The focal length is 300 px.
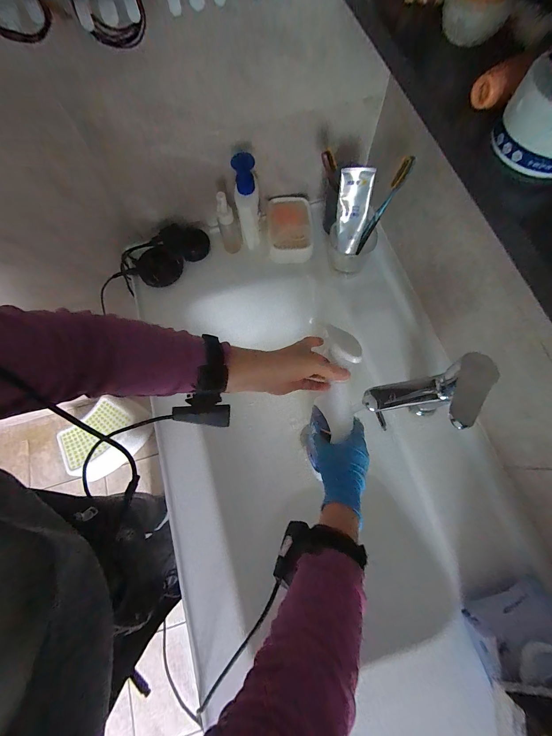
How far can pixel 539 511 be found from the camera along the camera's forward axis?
393 mm

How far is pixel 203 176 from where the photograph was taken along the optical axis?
1.701 ft

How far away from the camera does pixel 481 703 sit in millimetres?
378

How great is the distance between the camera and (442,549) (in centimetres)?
44.9

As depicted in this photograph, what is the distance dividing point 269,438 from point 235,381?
303 millimetres

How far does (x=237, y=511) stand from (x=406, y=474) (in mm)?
334

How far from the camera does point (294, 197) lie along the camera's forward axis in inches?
23.67

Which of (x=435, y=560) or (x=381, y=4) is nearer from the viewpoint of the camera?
(x=381, y=4)

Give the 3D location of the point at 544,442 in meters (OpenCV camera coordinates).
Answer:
(0.336, 0.093, 0.370)

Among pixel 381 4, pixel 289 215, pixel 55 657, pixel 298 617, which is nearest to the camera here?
pixel 55 657

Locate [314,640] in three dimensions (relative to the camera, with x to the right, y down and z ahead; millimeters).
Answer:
(32, 226, 245)

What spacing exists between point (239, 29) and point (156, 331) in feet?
1.183

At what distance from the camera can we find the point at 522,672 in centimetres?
33.8

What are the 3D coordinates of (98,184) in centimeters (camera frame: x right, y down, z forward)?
(-30.1, -31.1, 50.1)

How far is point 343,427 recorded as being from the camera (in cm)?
46.6

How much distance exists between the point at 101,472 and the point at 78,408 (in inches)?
12.24

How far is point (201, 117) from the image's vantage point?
1.397 feet

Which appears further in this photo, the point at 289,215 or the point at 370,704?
the point at 289,215

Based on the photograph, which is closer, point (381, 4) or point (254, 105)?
point (381, 4)

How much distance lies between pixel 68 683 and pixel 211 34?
59.4 centimetres

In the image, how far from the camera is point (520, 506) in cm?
41.2

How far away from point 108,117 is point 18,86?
0.093 metres

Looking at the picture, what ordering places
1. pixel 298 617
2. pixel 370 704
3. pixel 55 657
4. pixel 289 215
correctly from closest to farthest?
pixel 55 657
pixel 298 617
pixel 370 704
pixel 289 215
